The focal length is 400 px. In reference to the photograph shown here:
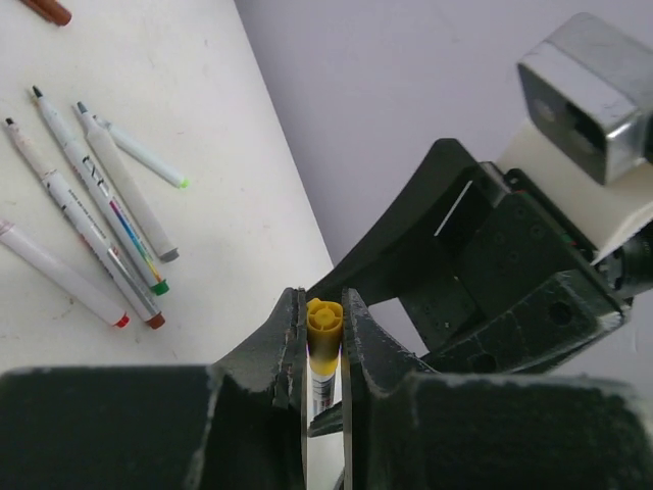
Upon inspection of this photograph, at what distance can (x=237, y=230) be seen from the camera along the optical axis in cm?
37.6

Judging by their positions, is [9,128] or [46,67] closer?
[9,128]

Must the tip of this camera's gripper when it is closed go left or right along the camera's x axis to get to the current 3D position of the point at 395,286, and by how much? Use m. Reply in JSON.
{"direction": "right", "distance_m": 0.036}

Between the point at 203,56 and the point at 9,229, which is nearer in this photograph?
the point at 9,229

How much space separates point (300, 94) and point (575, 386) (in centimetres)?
67.8

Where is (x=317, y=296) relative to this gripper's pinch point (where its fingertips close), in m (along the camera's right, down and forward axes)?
(-0.004, 0.004, 0.039)

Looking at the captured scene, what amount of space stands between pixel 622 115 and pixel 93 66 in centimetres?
30.9

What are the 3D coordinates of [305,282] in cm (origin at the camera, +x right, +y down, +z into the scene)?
(-2.6, 4.0, 48.1)

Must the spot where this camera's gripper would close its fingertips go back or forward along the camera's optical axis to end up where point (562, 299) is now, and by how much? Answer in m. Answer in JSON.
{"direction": "back", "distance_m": 0.019}

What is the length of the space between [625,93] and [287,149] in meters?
0.53

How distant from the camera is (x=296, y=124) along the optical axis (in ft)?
2.15

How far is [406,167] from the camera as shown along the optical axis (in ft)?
1.99

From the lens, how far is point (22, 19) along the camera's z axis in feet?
0.77

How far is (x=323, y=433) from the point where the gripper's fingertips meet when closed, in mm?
64

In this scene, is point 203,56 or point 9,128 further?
point 203,56

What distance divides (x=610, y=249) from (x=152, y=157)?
0.28 m

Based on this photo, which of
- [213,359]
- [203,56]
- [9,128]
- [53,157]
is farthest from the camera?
[203,56]

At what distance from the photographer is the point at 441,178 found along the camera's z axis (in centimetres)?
16.9

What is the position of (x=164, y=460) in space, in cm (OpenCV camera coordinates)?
(-1.3, 1.8, 3.3)

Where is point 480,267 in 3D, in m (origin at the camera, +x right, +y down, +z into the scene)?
(0.067, 0.008, 0.173)

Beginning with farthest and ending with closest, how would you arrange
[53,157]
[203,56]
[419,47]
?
1. [419,47]
2. [203,56]
3. [53,157]

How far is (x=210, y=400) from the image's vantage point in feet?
0.13

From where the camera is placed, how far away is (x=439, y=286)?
199 millimetres

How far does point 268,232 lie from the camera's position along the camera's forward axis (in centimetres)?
43.9

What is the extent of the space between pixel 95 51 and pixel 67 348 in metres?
0.22

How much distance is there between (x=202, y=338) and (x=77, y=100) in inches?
6.83

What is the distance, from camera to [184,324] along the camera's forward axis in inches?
10.43
